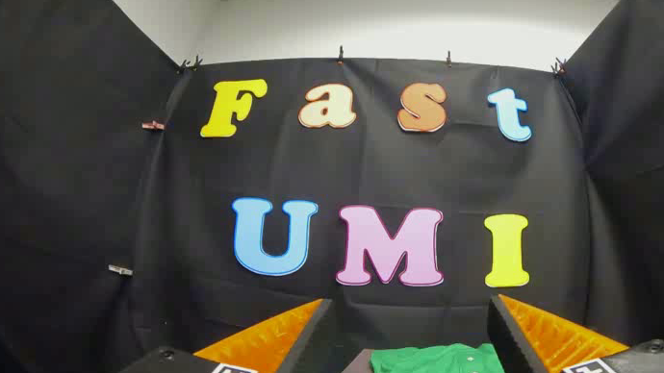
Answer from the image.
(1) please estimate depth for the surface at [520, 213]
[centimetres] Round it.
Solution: 96 centimetres.
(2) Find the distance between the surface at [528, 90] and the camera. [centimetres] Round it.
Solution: 113 centimetres.
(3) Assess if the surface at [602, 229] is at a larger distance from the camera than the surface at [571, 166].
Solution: No.
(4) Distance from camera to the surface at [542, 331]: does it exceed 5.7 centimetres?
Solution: Yes.
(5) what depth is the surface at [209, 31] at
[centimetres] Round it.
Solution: 224 centimetres.
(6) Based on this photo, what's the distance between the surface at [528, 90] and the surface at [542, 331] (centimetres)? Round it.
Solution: 141 centimetres.
